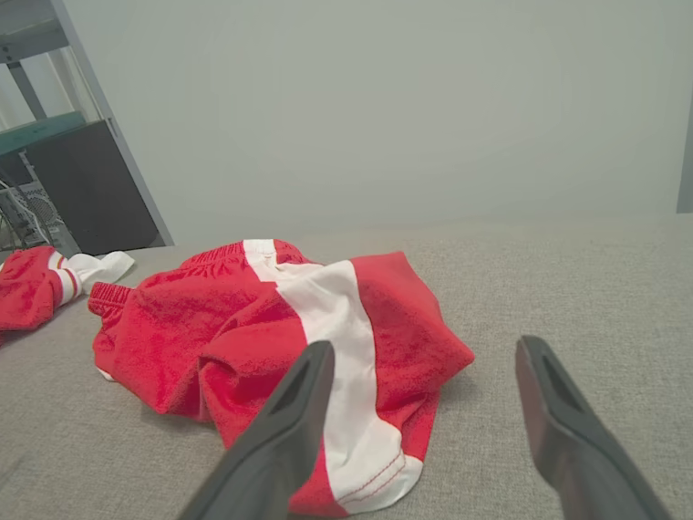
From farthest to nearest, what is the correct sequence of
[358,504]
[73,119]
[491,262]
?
[73,119]
[491,262]
[358,504]

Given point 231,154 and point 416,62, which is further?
point 231,154

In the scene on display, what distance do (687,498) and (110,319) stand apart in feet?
1.198

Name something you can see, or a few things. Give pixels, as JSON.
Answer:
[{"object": "shorts", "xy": [217, 329]}]

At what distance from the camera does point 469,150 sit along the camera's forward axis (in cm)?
70.3

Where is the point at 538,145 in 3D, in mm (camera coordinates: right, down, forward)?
(286, -172, 662)

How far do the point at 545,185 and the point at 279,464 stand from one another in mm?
702

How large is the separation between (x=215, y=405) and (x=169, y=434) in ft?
0.297

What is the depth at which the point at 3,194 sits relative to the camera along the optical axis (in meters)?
1.426

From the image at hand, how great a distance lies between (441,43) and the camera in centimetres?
65.4

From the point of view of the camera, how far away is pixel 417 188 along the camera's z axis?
0.760m

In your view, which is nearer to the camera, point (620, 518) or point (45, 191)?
point (620, 518)

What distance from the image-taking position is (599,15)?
569 millimetres

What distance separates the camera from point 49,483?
258mm

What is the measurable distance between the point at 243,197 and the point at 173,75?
219mm

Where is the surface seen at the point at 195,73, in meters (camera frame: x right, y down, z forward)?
(-0.240, -0.298, 0.810)

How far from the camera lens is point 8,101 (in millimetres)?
2405

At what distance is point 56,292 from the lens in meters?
0.463
